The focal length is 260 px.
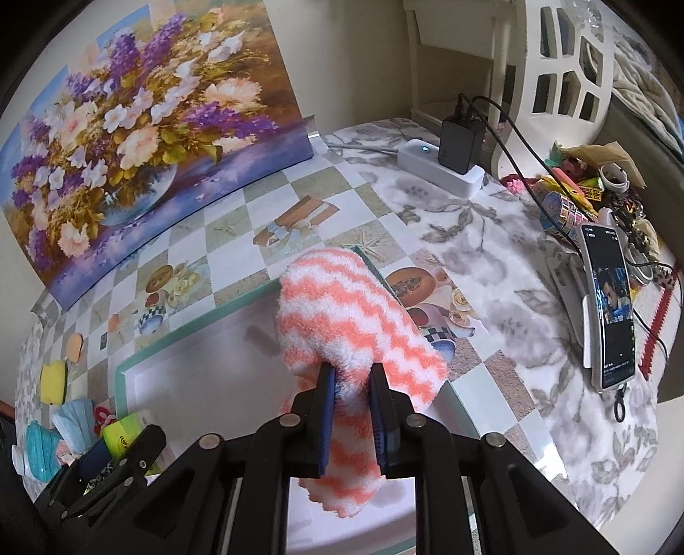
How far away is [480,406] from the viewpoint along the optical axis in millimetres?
174

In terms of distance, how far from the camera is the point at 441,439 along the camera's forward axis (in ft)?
0.215

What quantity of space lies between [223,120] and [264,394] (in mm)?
355

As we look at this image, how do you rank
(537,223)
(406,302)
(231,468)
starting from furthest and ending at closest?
(537,223) > (406,302) > (231,468)

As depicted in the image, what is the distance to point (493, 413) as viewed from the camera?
169mm

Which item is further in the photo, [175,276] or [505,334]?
[175,276]

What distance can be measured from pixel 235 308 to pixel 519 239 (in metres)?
0.307

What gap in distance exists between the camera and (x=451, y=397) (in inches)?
6.31

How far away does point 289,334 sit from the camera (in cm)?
12.5

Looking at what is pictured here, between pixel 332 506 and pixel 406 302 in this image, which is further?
pixel 406 302

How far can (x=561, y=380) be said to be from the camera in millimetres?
168

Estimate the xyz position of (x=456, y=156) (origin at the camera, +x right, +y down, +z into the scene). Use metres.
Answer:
(0.127, -0.167, 0.251)

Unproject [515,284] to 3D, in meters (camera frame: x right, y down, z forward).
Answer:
(0.167, -0.016, 0.220)

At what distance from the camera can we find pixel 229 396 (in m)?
0.201

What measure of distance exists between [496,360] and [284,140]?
1.263ft

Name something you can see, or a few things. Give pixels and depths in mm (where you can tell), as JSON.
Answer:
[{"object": "tissue pack", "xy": [124, 431]}, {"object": "power strip", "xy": [440, 167], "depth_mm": 279}, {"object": "orange-and-white zigzag fluffy cloth", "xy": [355, 312], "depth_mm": 122}, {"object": "phone", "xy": [607, 308]}]

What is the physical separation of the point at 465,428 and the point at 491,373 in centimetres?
5.6

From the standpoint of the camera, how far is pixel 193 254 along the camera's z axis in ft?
0.960
